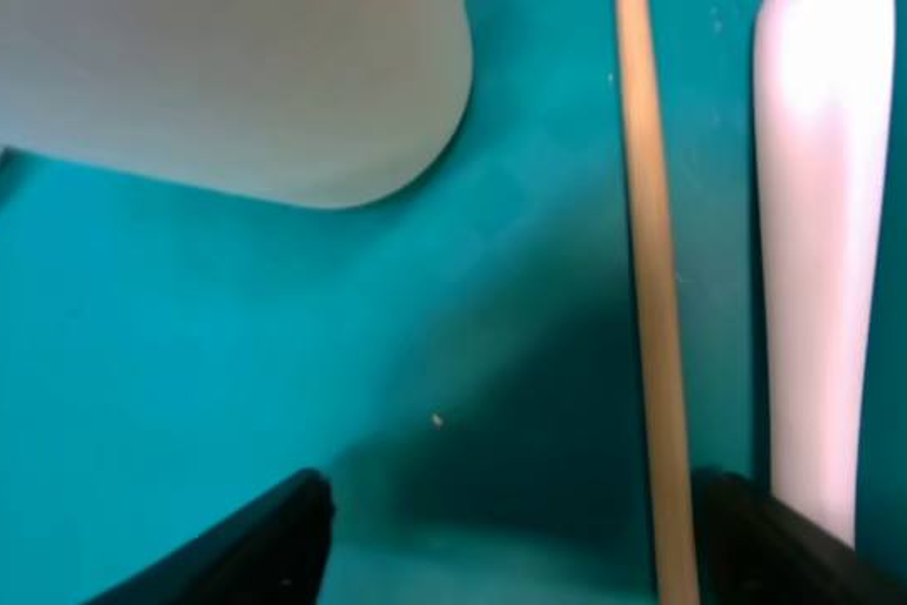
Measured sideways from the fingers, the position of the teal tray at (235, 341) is 0.062 metres left.
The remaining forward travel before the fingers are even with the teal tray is 0.034 metres.
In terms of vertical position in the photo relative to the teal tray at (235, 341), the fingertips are further down.
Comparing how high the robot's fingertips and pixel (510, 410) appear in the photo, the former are lower.
